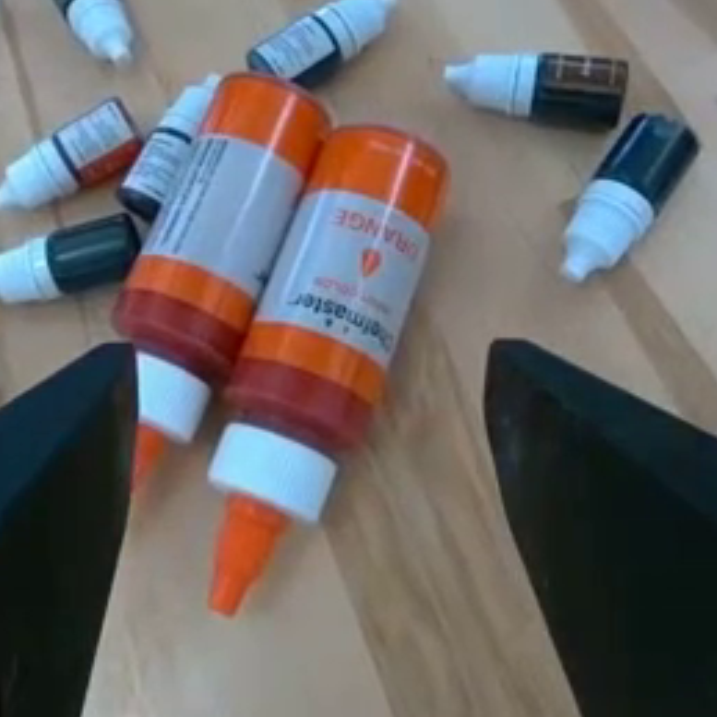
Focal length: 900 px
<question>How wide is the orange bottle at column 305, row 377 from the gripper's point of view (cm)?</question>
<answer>3.3 centimeters</answer>
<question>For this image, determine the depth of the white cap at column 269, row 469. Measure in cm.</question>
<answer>19.7 centimeters</answer>
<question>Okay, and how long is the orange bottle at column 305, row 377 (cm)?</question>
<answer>12.0 centimeters</answer>
